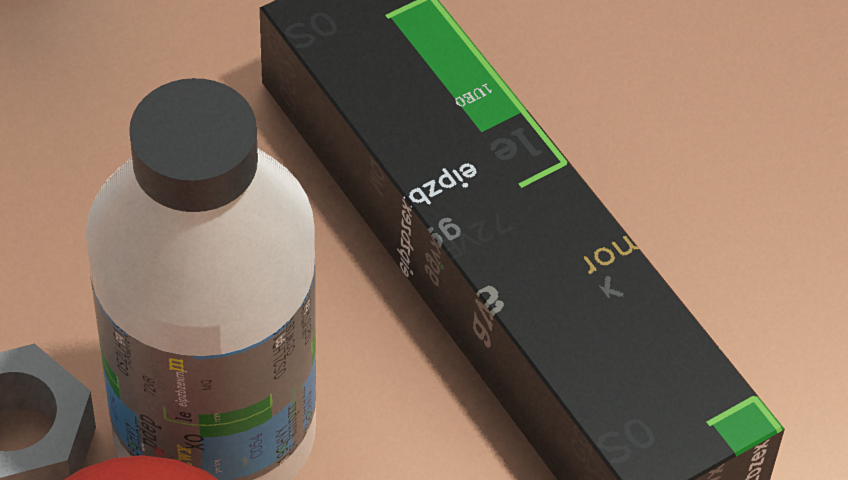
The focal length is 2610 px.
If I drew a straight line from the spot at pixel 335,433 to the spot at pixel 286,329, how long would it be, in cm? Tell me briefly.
Roughly 8.2 centimetres.

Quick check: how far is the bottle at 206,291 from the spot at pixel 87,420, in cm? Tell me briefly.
Looks like 10.0 centimetres.

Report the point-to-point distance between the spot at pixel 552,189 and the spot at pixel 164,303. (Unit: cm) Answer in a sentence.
I get 14.4 centimetres.

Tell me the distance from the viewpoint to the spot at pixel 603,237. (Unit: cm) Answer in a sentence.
It's roughly 72.5 centimetres from the lens.

